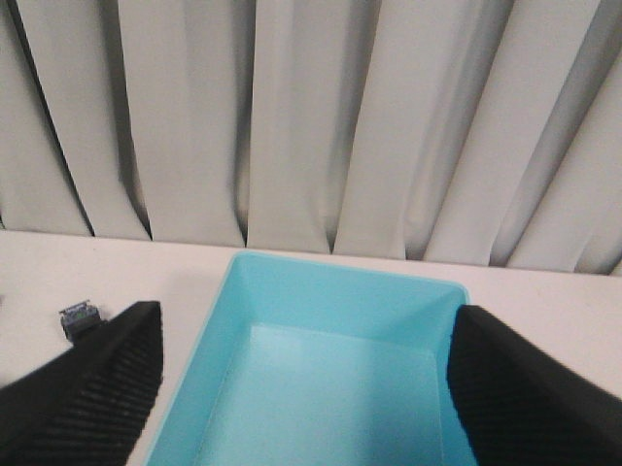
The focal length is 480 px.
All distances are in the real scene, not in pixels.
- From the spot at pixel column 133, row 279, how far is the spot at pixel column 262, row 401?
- 0.236 m
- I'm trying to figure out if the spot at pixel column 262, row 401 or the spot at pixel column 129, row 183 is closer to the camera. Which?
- the spot at pixel column 262, row 401
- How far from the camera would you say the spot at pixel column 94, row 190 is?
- 0.585 m
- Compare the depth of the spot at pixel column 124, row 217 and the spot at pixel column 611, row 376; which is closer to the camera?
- the spot at pixel column 611, row 376
